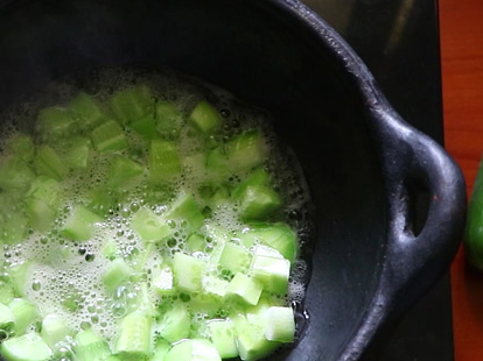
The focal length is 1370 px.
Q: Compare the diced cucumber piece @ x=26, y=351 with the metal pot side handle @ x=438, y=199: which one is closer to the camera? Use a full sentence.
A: Checking the diced cucumber piece @ x=26, y=351 against the metal pot side handle @ x=438, y=199, the one with less depth is the metal pot side handle.
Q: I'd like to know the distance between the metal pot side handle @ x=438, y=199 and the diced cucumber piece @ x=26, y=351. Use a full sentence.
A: As the crow flies, the metal pot side handle @ x=438, y=199 to the diced cucumber piece @ x=26, y=351 is 0.196 m.
